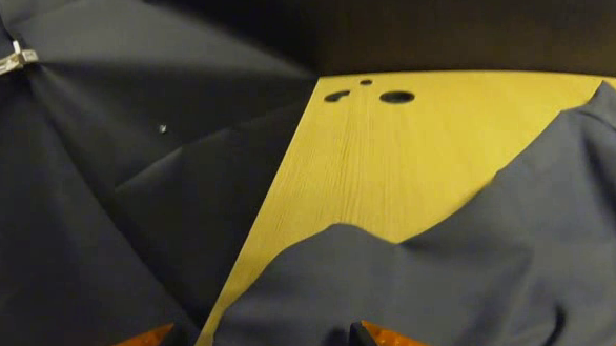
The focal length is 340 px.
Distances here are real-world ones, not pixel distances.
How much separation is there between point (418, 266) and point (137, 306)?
0.507 m

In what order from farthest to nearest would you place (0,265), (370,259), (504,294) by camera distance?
(0,265)
(370,259)
(504,294)

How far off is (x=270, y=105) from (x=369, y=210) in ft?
1.248

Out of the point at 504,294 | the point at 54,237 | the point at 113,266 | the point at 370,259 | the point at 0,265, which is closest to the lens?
the point at 504,294

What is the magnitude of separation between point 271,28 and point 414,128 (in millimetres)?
311

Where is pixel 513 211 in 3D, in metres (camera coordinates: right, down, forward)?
(0.171, 0.034, 0.239)

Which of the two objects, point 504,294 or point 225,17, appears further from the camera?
point 225,17

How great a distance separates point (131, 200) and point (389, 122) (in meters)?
0.433

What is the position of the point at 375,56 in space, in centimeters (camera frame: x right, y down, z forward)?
(12.6, -23.5, 56.3)

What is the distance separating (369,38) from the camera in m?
0.532

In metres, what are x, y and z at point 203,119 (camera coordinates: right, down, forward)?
(-0.181, -0.108, 0.560)

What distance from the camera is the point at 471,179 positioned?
0.969ft

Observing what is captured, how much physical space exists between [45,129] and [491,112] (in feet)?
2.157

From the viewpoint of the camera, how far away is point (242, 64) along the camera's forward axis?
552 millimetres

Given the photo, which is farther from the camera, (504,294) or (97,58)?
(97,58)

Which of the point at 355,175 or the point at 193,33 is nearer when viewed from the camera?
the point at 355,175

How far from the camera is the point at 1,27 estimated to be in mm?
304

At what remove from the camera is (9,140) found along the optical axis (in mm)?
342

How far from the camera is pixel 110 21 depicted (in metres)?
0.424

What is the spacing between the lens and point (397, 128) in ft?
1.317

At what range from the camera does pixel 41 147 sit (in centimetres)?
39.3

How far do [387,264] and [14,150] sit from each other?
0.506 m

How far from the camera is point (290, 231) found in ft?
0.895
